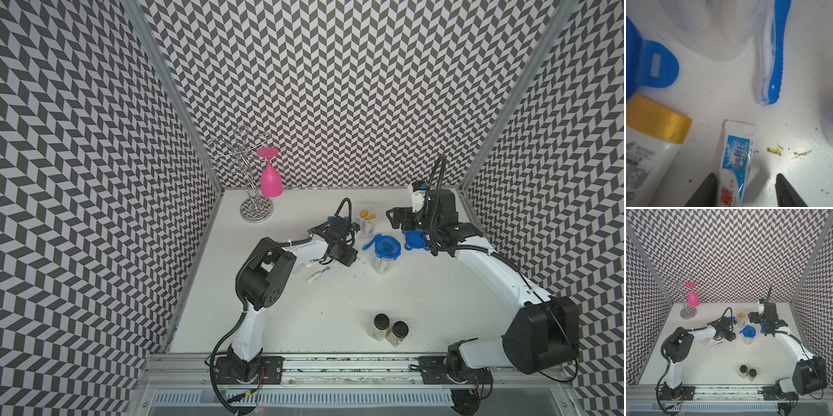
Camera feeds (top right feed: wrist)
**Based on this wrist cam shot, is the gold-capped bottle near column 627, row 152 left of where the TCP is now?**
yes

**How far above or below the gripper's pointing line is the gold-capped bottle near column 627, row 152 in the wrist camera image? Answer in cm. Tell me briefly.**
Nudge it 3.8 centimetres up.

